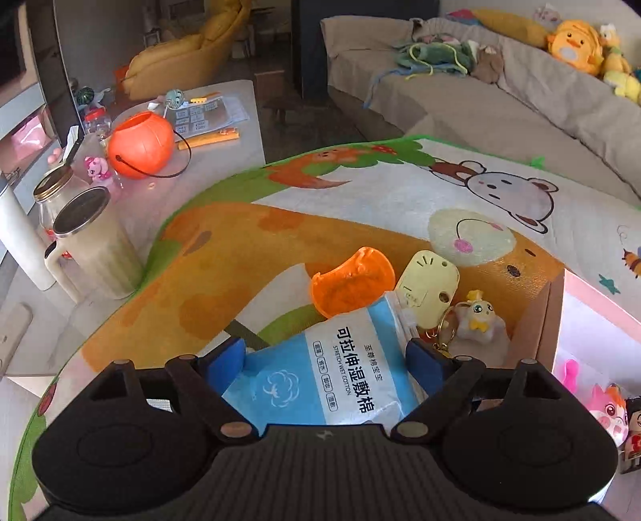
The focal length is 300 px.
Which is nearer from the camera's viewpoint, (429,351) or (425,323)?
(429,351)

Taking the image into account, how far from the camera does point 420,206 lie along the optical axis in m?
0.298

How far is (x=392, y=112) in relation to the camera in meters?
0.946

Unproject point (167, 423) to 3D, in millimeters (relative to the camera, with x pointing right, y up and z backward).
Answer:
(-35, -34, -52)

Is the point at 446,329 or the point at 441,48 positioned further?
the point at 441,48

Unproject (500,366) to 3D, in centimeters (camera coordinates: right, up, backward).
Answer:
(12.3, -6.7, -17.4)

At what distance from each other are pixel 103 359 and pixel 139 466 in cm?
19.4

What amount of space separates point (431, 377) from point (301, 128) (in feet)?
4.335

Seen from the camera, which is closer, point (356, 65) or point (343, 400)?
point (343, 400)

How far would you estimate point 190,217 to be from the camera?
1.198 ft

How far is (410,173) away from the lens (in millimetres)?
402

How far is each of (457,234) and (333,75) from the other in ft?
5.288

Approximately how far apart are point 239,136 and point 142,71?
3.942ft

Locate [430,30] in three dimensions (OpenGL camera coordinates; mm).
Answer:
(616, 1404, -1233)

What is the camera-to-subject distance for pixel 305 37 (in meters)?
1.449

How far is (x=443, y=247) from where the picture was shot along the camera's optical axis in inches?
9.70

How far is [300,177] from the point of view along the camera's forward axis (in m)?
0.397

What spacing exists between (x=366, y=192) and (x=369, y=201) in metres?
0.029

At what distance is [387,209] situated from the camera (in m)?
0.285

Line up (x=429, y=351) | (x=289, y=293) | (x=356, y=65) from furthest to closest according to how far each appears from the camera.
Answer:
1. (x=356, y=65)
2. (x=289, y=293)
3. (x=429, y=351)

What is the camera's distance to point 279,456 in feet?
0.159

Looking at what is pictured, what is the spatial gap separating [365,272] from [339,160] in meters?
0.309

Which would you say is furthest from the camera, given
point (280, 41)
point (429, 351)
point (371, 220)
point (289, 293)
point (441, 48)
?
point (280, 41)
